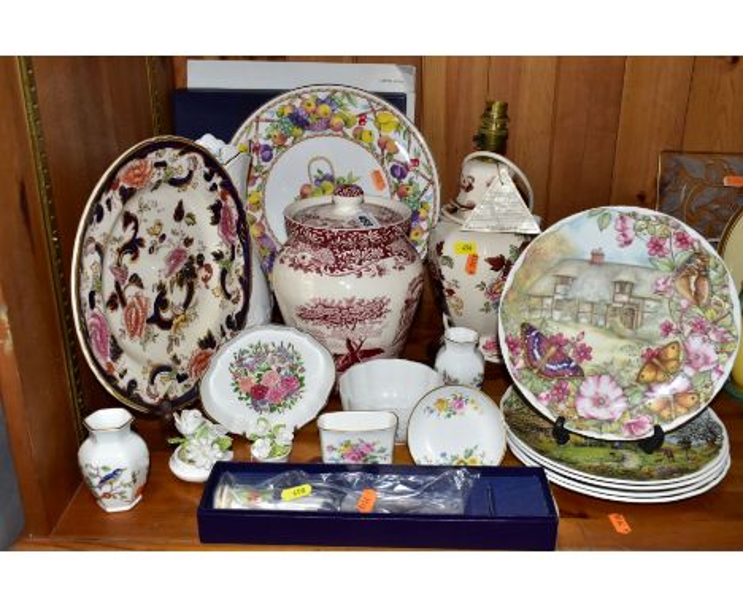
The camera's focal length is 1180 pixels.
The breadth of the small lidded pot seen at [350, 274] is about 14.7 cm.
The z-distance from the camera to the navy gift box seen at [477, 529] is 102.7 cm.
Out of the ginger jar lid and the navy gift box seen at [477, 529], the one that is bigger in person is the navy gift box.
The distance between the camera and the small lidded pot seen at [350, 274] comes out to 115.2 cm.
